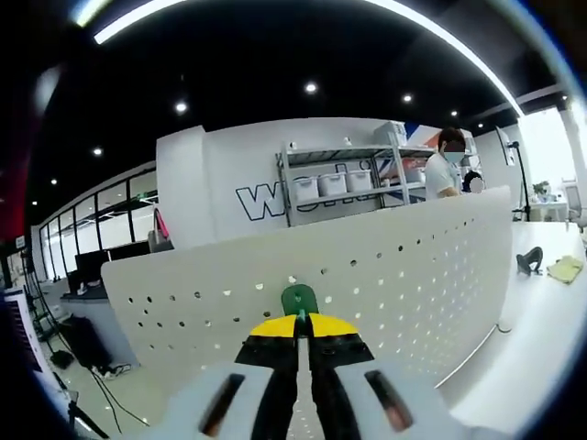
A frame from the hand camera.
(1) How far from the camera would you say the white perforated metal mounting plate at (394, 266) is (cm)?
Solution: 16.2 centimeters.
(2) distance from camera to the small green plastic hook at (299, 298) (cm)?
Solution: 12.3 centimeters.
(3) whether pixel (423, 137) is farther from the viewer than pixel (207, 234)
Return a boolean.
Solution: True
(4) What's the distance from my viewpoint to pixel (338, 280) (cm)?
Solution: 15.2 centimeters.
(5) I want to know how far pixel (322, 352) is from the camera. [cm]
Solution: 6.5 centimeters.
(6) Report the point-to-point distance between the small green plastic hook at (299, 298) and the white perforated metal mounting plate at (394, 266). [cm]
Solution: 9.8 centimeters.
